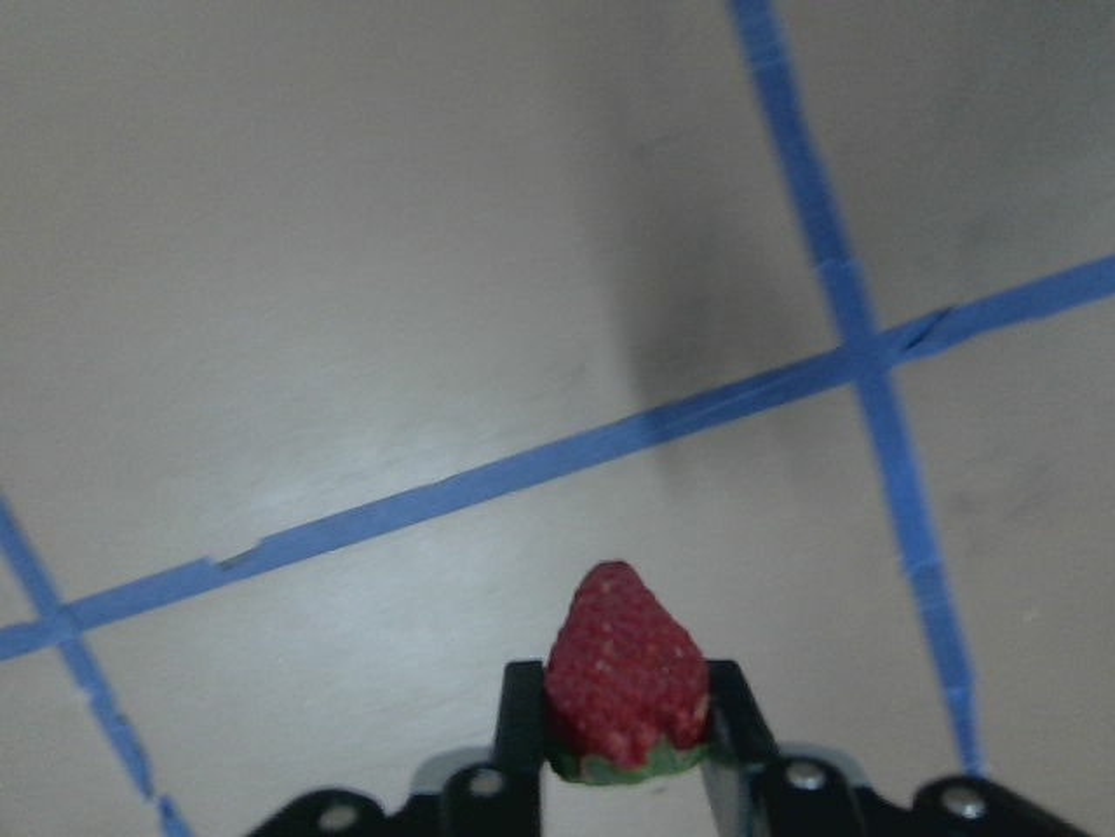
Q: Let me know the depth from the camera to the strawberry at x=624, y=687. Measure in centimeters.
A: 13.0 centimeters.
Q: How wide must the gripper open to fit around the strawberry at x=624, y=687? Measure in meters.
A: 0.027 meters.
